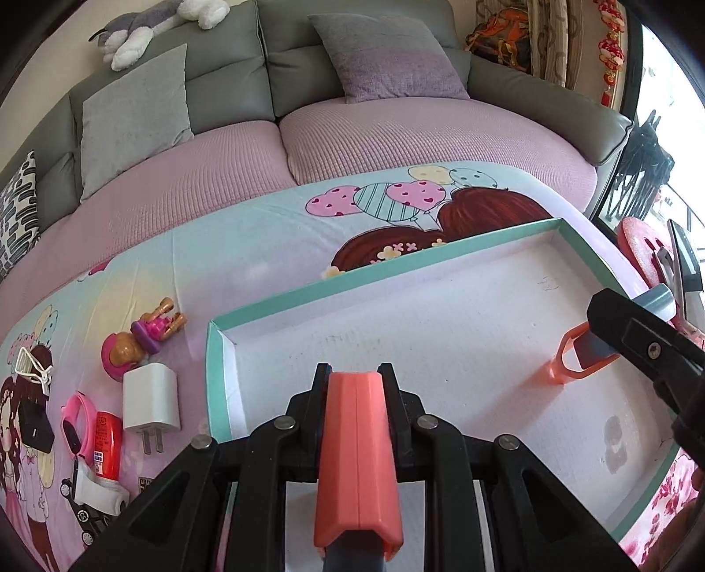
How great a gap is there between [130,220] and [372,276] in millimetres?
418

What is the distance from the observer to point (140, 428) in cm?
11.9

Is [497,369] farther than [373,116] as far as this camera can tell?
No

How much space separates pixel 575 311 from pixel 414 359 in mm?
142

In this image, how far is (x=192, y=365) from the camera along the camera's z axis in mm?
164

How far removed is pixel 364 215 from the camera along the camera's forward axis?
23.9 cm

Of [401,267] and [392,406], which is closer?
[392,406]

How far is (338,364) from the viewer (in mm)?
156

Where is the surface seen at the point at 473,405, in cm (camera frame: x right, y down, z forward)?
(6.9, 5.8, 13.4)

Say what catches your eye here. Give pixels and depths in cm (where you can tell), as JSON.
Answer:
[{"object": "red tube", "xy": [108, 445]}, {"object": "coral-pink plastic clip", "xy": [358, 458], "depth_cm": 6.8}, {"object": "cartoon-print cloth", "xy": [247, 246], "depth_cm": 22.9}, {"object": "white plug charger", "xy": [150, 403], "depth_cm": 12.5}]

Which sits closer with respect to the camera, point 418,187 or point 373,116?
point 418,187

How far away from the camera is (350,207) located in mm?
249

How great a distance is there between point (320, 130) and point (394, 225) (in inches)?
13.57

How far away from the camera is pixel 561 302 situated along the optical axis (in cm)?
16.5

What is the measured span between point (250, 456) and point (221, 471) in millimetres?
13

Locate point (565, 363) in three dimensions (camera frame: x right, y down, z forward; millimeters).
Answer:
(146, 41, 138)

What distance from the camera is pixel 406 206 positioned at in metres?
0.244

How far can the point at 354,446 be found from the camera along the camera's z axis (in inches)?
2.81
